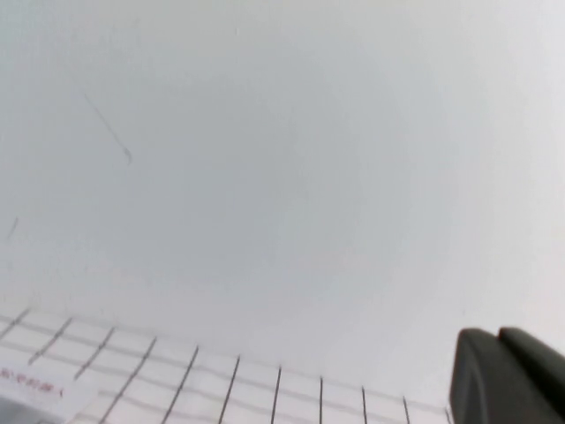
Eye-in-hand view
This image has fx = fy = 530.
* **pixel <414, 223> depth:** 22.0 inches.
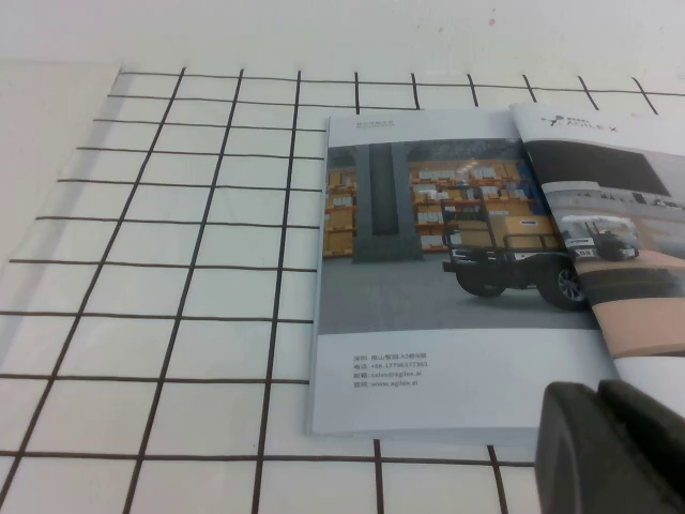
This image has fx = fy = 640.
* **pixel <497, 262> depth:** 13.8 inches.
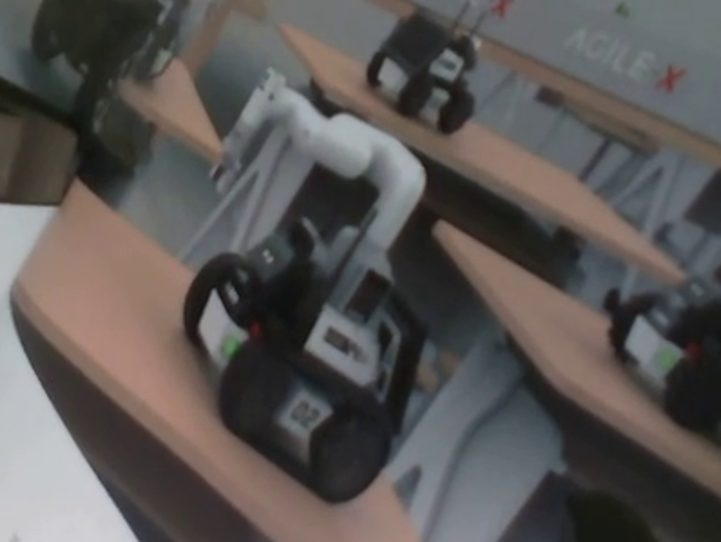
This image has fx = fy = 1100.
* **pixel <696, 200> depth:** 6.3 inches.
